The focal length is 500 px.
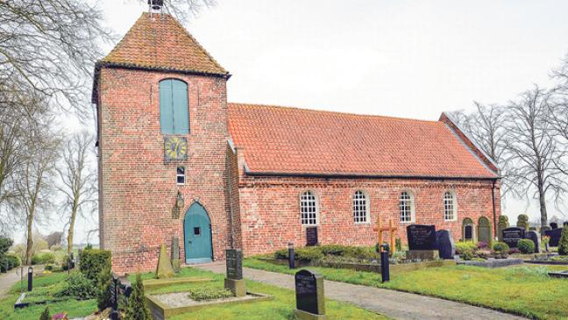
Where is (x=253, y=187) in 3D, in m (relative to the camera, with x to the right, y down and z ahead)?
(-1.41, 1.27, 23.50)

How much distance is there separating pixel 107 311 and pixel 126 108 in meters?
12.3

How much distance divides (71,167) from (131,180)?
25902mm

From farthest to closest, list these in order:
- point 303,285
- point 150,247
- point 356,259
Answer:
point 150,247 → point 356,259 → point 303,285

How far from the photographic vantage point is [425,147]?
101ft

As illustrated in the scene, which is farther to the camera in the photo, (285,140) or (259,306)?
(285,140)

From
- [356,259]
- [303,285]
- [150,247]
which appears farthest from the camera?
[150,247]

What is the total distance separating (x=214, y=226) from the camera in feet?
77.9

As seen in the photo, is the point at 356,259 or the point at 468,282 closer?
the point at 468,282

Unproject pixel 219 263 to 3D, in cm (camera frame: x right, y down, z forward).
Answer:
(-294, 472, 2300)

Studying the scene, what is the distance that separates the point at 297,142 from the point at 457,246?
9.69 meters

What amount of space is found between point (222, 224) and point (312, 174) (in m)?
5.01

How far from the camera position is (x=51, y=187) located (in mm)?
41000

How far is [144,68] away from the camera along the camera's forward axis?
23.2m

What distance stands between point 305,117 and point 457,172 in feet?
31.5

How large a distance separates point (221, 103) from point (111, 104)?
202 inches

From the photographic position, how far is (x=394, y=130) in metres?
31.5

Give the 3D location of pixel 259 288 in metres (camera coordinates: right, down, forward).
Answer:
(-0.69, 3.65, 14.35)

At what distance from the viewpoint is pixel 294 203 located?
2441 centimetres

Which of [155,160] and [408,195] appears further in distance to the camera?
[408,195]

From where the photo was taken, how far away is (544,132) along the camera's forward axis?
3819 centimetres

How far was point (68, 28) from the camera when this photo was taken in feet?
32.5

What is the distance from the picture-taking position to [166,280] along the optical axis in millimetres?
15992
